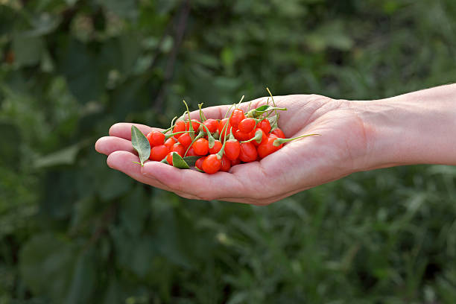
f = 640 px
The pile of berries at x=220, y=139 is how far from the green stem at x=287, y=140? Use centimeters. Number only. 4.1
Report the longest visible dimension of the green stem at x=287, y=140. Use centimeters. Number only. 2.8
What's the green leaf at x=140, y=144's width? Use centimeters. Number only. 0.9
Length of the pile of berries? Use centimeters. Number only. 9.4
